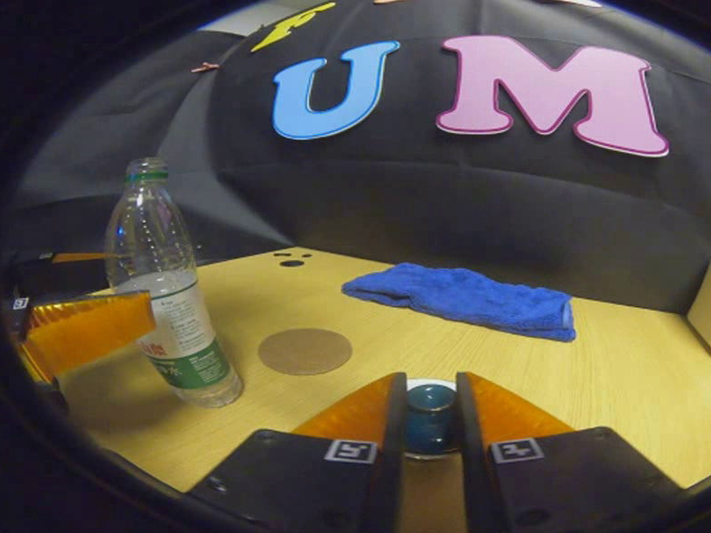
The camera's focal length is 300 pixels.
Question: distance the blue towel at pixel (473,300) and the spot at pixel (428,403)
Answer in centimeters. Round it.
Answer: 33

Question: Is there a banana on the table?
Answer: No, there isn't.

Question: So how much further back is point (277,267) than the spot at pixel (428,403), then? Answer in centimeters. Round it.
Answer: 54

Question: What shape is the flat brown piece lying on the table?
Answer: The flat brown piece is round.

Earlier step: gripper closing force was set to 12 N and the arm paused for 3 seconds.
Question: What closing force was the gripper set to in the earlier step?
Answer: The gripper closing force was set to 12 N.

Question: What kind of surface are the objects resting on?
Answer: They are resting on a light wood-toned tabletop.

